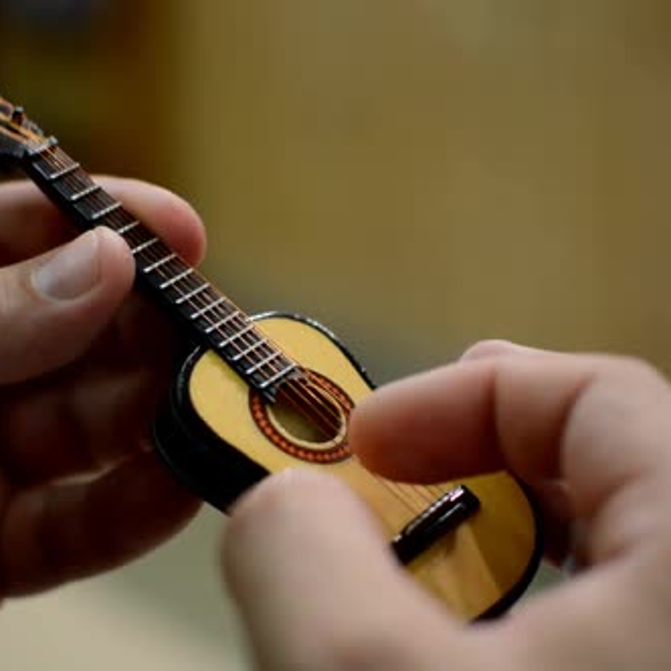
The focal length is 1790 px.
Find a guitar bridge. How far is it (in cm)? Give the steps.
Location: (435, 522)
Endpoints: (395, 552), (471, 494)
Size in the image = sqrt((471 - 395)^2 + (552 - 494)^2) = 96 px
Actual size ≈ 1.6 cm
Distance from the camera = focal length * actual size / size in the image = 1790 * 1.6 / 96 = 29.8 cm
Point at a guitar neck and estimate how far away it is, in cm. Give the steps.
Location: (164, 273)
Endpoints: (33, 152), (283, 380)
Size in the image = sqrt((283 - 33)^2 + (380 - 152)^2) = 338 px
Actual size ≈ 6.3 cm
Distance from the camera = focal length * actual size / size in the image = 1790 * 6.3 / 338 = 33.4 cm
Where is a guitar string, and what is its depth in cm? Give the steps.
Location: (243, 334)
Endpoints: (53, 152), (421, 508)
Size in the image = sqrt((421 - 53)^2 + (508 - 152)^2) = 512 px
Actual size ≈ 9.0 cm
Distance from the camera = focal length * actual size / size in the image = 1790 * 9.0 / 512 = 31.5 cm
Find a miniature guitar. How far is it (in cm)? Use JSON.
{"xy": [253, 378], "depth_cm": 31.6}
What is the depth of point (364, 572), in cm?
24.5
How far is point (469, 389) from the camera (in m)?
0.280
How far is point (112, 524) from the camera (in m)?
0.371
